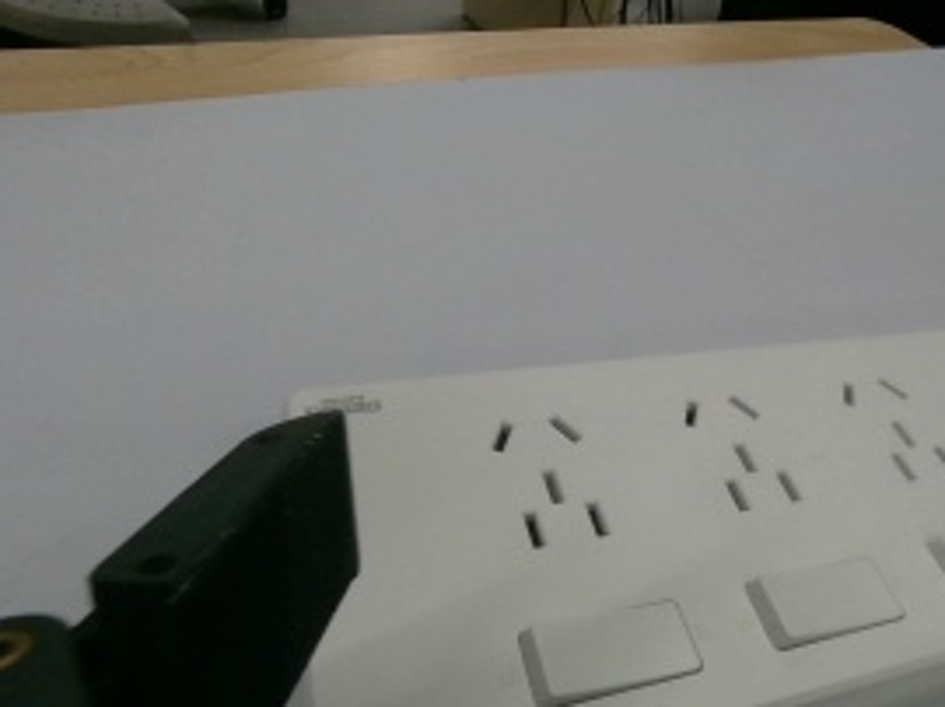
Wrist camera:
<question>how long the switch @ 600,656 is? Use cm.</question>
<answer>3.0</answer>
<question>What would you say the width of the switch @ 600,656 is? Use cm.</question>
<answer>1.3</answer>
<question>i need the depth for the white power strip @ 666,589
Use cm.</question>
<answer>13.9</answer>
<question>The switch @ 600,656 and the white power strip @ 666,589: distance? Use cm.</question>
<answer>2.0</answer>
